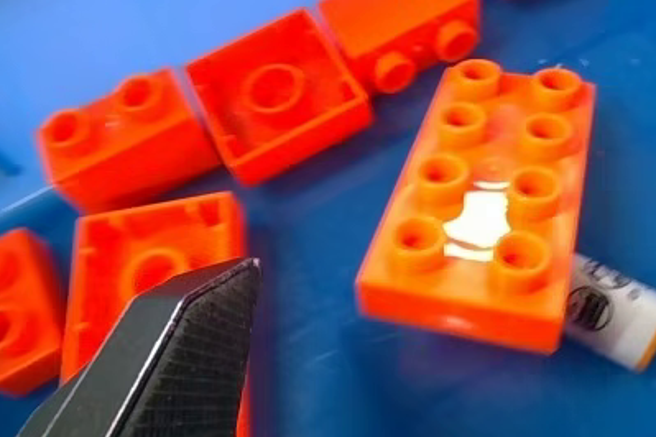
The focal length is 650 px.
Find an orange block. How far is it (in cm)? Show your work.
Location: (489, 199)
Edges: (400, 180), (577, 215)
Apparent span = √((577 - 400)² + (215 - 180)²) = 180 px
Physical span ≈ 3.2 cm
Distance = focal length × physical span / apparent span = 650 × 3.2 / 180 = 11.6 cm
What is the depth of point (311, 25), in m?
0.14
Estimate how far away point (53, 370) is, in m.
0.12
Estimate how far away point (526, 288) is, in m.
0.10
